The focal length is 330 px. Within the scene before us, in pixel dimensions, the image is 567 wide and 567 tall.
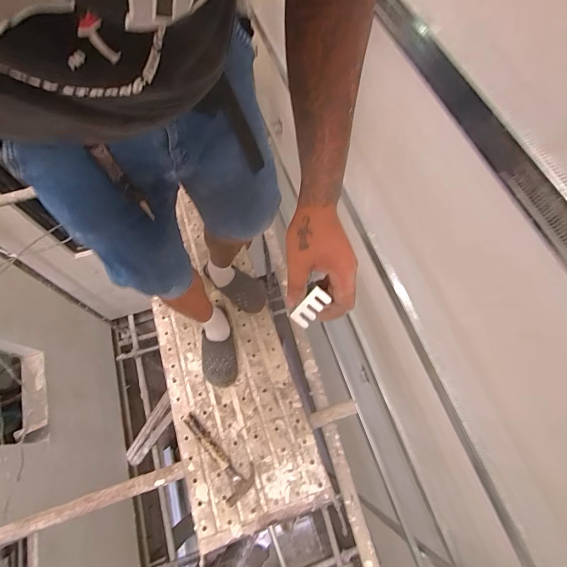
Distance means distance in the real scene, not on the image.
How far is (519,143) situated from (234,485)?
101.9 centimetres

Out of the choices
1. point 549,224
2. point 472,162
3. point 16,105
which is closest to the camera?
point 16,105

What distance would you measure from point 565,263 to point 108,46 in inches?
18.02

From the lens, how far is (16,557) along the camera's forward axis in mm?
1711

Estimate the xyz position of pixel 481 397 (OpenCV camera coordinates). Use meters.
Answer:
(0.412, 0.238, 0.688)

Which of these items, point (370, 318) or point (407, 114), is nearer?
point (407, 114)

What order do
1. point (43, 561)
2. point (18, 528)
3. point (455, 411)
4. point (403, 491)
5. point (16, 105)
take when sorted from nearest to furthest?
point (16, 105)
point (455, 411)
point (18, 528)
point (403, 491)
point (43, 561)

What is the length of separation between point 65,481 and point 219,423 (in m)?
1.766

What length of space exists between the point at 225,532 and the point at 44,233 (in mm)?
2023

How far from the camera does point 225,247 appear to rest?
96.3 cm

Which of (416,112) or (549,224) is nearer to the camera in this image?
(549,224)

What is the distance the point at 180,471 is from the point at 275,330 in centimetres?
52.6

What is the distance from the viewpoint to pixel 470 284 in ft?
2.014

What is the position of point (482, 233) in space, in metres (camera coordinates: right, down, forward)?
(0.326, -0.082, 0.541)

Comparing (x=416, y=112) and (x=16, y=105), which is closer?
(x=16, y=105)

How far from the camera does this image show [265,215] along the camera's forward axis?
2.457 ft

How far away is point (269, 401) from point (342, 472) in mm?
334

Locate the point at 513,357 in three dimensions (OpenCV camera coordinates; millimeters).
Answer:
(387, 124, 557)

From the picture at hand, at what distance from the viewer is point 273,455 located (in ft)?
3.265

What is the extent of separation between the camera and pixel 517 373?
22.07 inches

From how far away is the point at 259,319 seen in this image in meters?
1.177

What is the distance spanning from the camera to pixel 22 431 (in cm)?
216.0

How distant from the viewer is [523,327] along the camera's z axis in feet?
1.669
